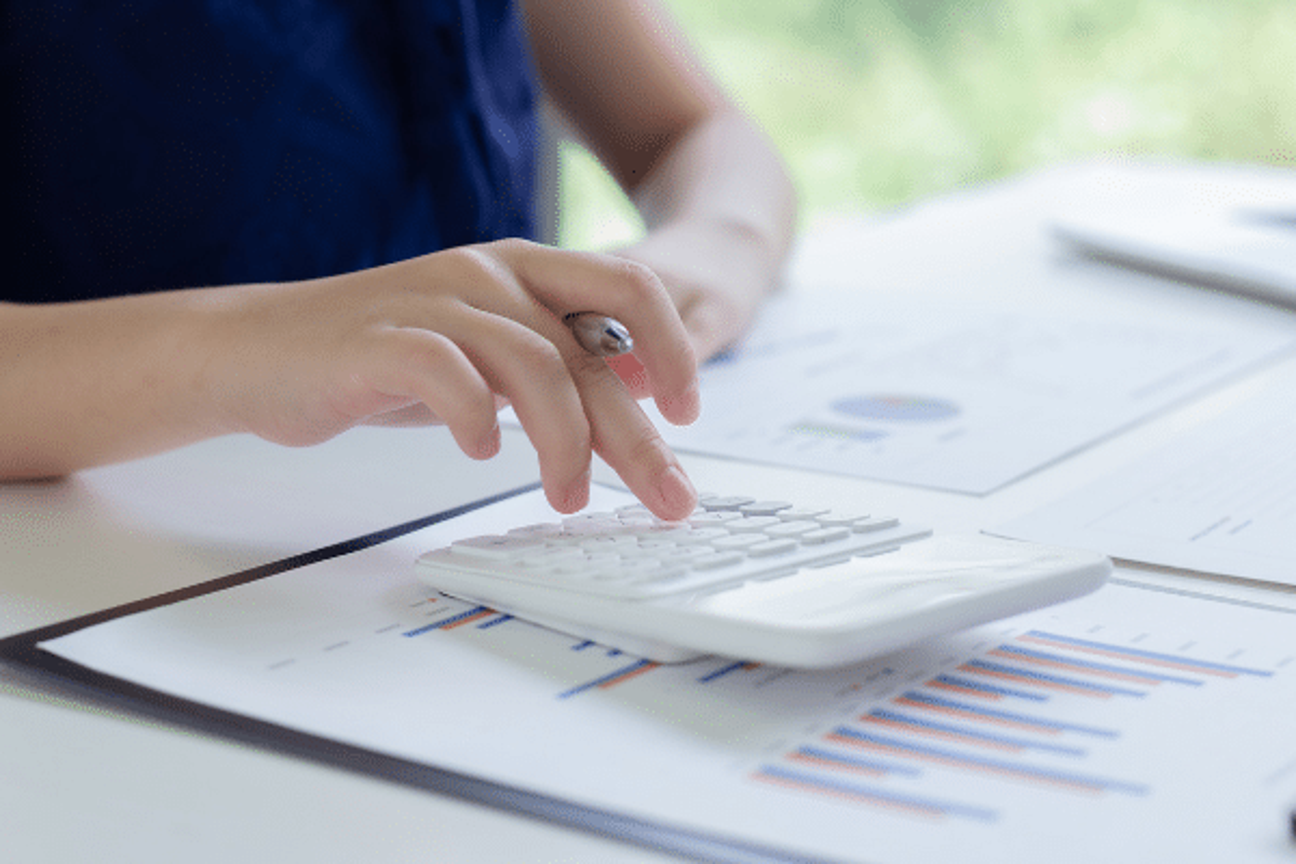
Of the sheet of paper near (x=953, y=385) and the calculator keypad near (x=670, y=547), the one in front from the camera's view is the calculator keypad.
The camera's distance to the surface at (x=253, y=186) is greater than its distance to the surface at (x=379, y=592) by twenty-seven centimetres.
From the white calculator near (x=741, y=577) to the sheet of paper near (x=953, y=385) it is twenty-six centimetres.
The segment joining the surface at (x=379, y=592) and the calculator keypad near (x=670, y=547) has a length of seven centimetres.
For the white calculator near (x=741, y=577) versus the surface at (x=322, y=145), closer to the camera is the white calculator near (x=741, y=577).
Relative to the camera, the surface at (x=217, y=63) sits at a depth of seventy-four centimetres.
